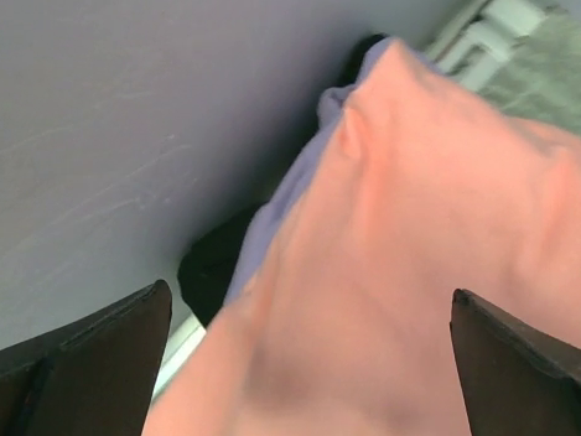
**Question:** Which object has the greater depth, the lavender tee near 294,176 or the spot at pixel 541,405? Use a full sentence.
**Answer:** Checking the lavender tee near 294,176 against the spot at pixel 541,405, the farther from the camera turns out to be the lavender tee near 294,176.

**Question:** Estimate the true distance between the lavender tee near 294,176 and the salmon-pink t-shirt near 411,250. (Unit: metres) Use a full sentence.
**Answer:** From the lavender tee near 294,176 to the salmon-pink t-shirt near 411,250 it is 0.066 metres.

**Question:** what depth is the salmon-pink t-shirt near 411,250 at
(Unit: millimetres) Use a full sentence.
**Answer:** The salmon-pink t-shirt near 411,250 has a depth from the camera of 226 millimetres.

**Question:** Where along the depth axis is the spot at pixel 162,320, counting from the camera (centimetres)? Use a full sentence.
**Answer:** The camera is separated from the spot at pixel 162,320 by 14.5 centimetres.

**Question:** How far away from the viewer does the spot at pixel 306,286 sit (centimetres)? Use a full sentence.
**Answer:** From the viewpoint of this photo, the spot at pixel 306,286 is 22.5 centimetres away.

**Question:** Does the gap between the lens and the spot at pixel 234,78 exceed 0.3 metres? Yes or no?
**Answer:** no

